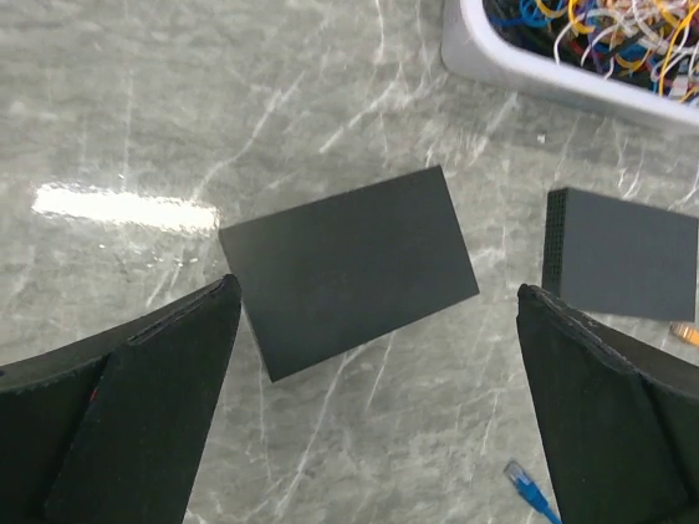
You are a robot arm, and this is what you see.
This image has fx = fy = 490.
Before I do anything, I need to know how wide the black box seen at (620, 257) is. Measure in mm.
96 mm
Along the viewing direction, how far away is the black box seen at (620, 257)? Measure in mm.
412 mm
